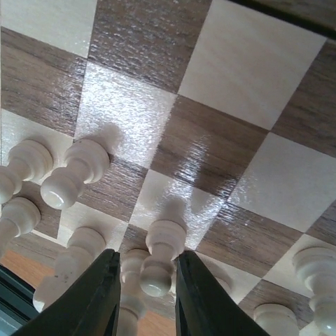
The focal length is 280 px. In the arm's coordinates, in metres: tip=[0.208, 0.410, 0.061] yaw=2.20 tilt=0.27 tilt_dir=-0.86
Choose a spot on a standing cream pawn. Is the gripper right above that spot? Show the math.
Standing cream pawn: pixel (158, 255)
Where the gripper would land: (153, 255)
Error right in the image: about 0.002 m
Error up in the image: about -0.003 m
Image right, in the arm's axes = (cos(yaw), sin(yaw)) = (cos(2.20), sin(2.20)) = (-0.589, 0.808)
Image up, in the arm's axes = (-sin(yaw), cos(yaw)) = (-0.808, -0.589)
Move = error right * image right + error up * image up = 0.002 * (-0.589, 0.808) + (-0.003) * (-0.808, -0.589) = (0.001, 0.003) m
Goal = tip + move = (0.208, 0.410) + (0.001, 0.003) = (0.209, 0.413) m
Length of the move = sqrt(0.001^2 + 0.003^2) = 0.003 m
Lined up (within 0.02 m)? 0.003 < 0.02, so yes
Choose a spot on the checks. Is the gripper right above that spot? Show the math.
Checks: pixel (259, 77)
Where the gripper would land: (153, 255)
Error right in the image: about 0.027 m
Error up in the image: about 0.059 m
Image right, in the arm's axes = (cos(yaw), sin(yaw)) = (cos(2.20), sin(2.20)) = (-0.589, 0.808)
Image up, in the arm's axes = (-sin(yaw), cos(yaw)) = (-0.808, -0.589)
Move = error right * image right + error up * image up = 0.027 * (-0.589, 0.808) + 0.059 * (-0.808, -0.589) = (-0.064, -0.013) m
Goal = tip + move = (0.208, 0.410) + (-0.064, -0.013) = (0.144, 0.397) m
Length of the move = sqrt((-0.064)^2 + (-0.013)^2) = 0.065 m
Lined up (within 0.02 m)? 0.065 >= 0.02, so no
